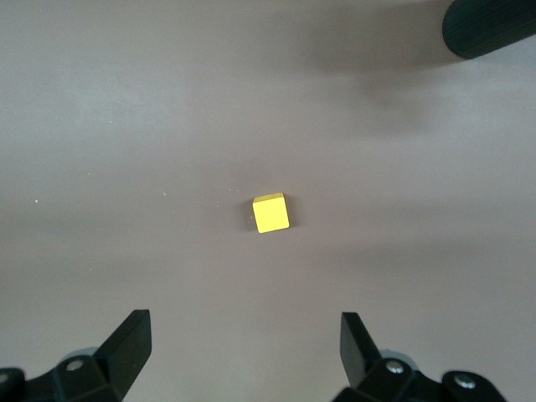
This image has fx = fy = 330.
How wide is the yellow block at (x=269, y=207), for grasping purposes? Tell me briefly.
Around 4.9 cm across.
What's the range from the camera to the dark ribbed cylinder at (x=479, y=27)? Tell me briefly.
It's about 41.4 cm away.
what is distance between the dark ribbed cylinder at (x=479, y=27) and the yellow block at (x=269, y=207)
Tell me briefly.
36.8 cm
